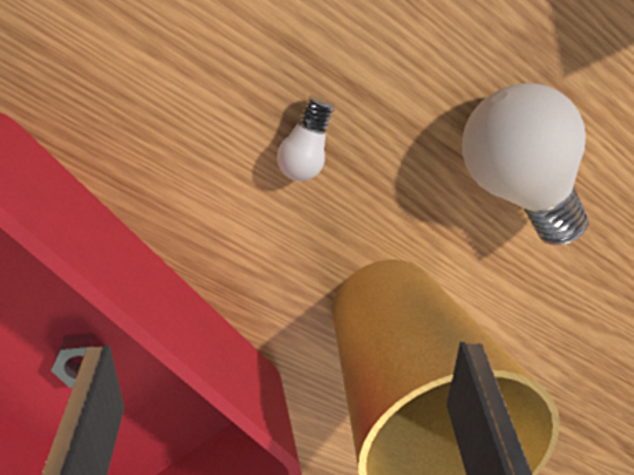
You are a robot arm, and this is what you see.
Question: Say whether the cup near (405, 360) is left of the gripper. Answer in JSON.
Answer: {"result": false}

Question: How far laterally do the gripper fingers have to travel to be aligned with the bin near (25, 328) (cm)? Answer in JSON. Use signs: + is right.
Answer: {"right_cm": -13.8}

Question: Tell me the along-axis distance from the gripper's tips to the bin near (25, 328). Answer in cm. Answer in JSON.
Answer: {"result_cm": 16.0}

